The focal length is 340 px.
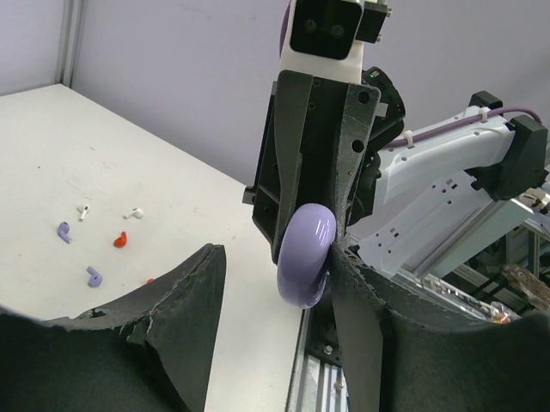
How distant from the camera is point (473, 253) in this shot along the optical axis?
84.7 centimetres

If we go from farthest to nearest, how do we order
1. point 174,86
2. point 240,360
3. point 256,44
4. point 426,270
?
point 426,270 > point 174,86 > point 256,44 > point 240,360

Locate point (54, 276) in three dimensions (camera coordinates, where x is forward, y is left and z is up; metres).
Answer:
(0.433, 0.287, -0.088)

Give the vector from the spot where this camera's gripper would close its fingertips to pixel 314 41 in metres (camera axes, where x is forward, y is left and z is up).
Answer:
(0.062, -0.025, 0.124)

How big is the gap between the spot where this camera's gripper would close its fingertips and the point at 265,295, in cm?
45.1

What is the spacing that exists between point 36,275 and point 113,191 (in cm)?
21.1

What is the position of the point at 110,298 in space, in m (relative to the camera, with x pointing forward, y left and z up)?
(0.446, 0.220, -0.119)

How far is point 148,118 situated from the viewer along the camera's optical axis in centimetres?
83.0

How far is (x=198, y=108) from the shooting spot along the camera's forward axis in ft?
2.610

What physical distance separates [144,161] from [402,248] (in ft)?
1.752

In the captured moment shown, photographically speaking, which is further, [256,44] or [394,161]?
[256,44]

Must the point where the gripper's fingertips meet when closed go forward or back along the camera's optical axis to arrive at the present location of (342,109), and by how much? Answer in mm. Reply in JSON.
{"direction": "forward", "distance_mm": 61}

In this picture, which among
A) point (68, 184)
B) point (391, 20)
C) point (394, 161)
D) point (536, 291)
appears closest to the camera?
point (394, 161)

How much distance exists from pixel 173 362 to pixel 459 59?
0.755m

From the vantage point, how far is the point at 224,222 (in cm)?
67.8

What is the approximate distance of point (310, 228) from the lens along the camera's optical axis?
0.462 feet

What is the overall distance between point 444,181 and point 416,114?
28.9 cm

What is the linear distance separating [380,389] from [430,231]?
1.527ft

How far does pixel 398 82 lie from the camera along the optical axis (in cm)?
68.2

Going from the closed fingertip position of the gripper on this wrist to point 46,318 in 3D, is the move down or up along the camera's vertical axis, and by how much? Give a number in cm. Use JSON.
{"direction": "down", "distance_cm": 11.1}

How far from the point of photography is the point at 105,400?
0.184 feet

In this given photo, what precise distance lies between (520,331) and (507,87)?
0.796m

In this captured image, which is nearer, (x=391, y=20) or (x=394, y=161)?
(x=394, y=161)

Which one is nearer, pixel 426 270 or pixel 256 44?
pixel 256 44

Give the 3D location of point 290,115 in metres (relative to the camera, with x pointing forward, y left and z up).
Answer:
(0.199, -0.009, 0.055)

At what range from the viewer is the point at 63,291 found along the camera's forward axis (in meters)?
0.424

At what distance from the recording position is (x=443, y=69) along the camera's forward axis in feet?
2.158
